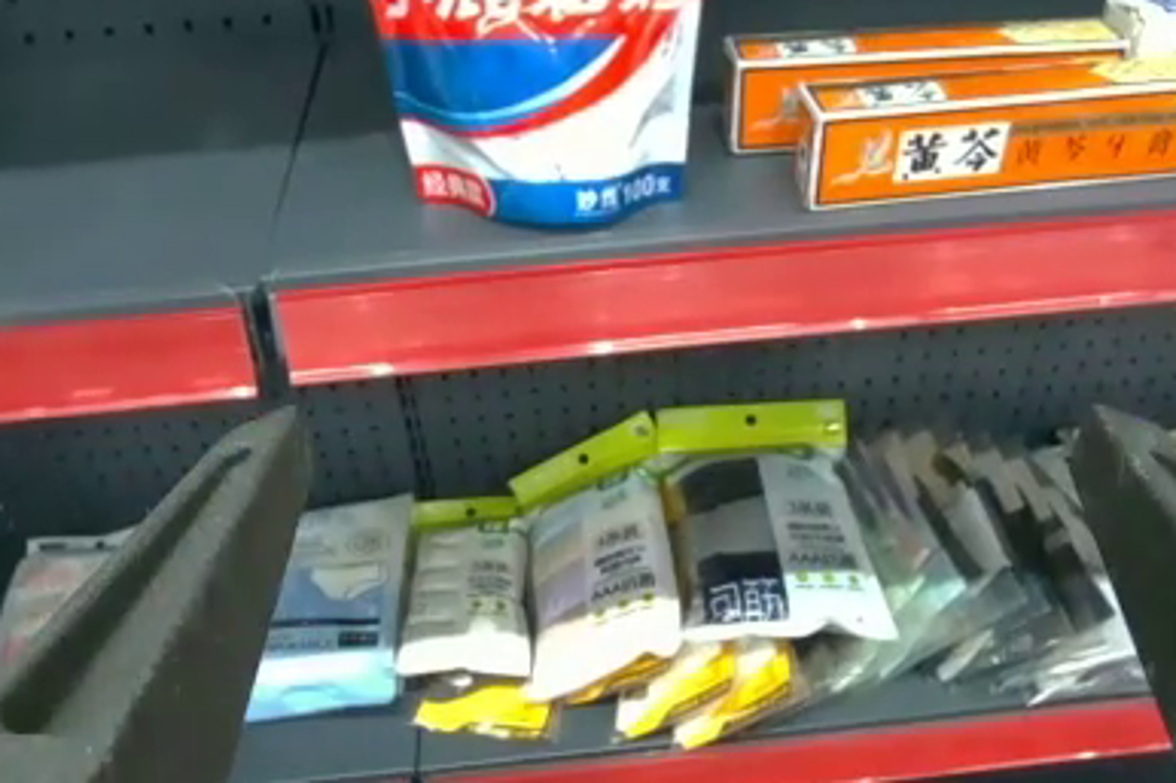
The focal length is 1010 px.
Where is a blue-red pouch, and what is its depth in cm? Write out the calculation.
Pixel: (537, 65)
Edge pixels: (391, 79), (693, 79)
Span in the image = 693 − 391 = 302 px
Physical span ≈ 12.7 cm
Depth = focal length × physical span ÷ span in the image = 1010 × 12.7 ÷ 302 = 42.5 cm
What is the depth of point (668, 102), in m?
0.422
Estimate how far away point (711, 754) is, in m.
0.712
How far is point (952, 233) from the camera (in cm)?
43.3
